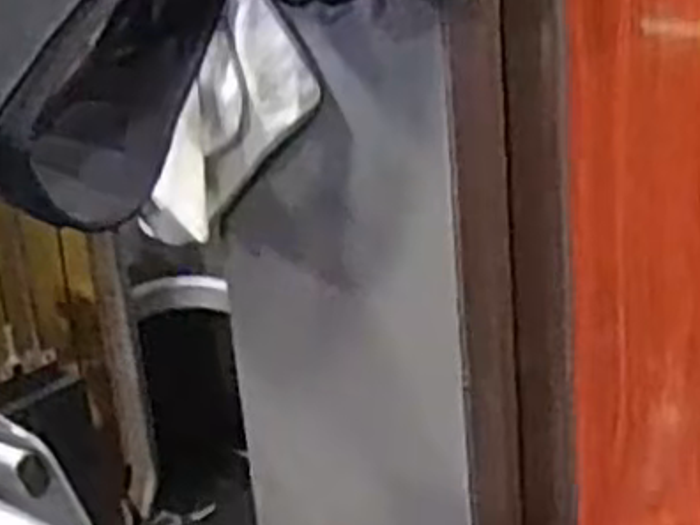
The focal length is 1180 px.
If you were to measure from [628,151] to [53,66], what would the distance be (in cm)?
47.4

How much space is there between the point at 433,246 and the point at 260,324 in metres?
0.247

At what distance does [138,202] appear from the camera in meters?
1.157

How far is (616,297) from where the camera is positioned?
1.035m

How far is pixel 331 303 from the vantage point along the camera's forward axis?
123.2cm

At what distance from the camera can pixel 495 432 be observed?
1136 millimetres

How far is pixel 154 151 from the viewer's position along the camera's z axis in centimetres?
115.3

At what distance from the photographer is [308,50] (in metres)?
1.088

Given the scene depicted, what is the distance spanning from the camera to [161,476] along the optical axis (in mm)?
2652

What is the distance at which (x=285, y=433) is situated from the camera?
1316 millimetres

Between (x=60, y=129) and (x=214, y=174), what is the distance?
0.157 meters

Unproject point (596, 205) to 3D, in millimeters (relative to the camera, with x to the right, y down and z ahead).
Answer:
(207, -48, 1030)

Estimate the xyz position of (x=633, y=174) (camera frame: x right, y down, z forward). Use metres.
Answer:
(0.232, -0.073, 1.005)

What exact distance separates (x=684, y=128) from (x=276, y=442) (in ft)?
1.927

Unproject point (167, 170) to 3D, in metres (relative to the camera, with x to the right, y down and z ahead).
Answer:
(-0.180, -0.089, 1.139)

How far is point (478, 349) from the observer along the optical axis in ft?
3.621
